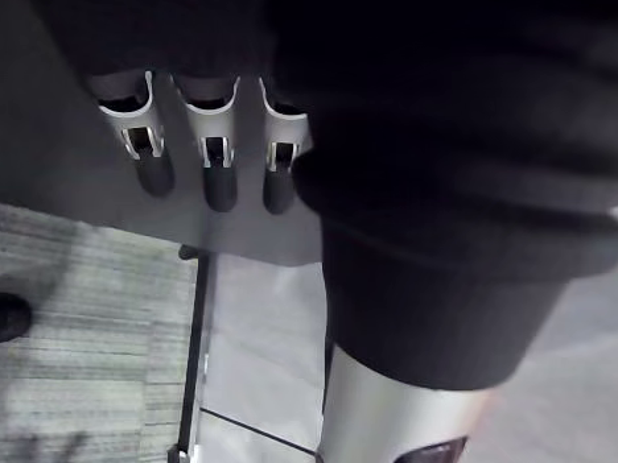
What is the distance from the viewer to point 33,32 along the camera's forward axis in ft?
0.486

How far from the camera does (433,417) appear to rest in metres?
0.084

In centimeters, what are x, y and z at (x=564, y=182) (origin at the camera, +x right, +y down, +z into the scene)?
(3.4, -0.6, 5.6)

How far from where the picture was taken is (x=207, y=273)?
73.8 centimetres

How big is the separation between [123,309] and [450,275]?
712 mm

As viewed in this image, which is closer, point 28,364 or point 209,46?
point 209,46

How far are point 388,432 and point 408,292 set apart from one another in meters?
0.039

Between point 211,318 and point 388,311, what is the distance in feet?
2.172

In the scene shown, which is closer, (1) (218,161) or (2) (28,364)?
(1) (218,161)

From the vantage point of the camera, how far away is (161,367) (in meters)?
0.703

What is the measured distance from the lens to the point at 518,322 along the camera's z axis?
0.071 m

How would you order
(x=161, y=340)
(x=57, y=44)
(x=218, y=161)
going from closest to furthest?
(x=57, y=44) → (x=218, y=161) → (x=161, y=340)

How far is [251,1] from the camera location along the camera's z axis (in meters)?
0.061

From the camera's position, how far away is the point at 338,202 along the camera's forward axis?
0.223 ft

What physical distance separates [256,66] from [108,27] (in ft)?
0.089

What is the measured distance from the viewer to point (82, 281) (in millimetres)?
639

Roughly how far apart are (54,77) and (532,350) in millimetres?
332

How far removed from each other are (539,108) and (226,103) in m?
0.089

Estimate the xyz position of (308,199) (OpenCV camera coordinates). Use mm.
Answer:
(0, -6, 73)

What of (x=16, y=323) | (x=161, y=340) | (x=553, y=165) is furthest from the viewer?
(x=161, y=340)

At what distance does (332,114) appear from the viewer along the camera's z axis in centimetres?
6.4

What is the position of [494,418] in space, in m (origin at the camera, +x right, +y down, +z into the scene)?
(0.141, 0.142, 0.297)
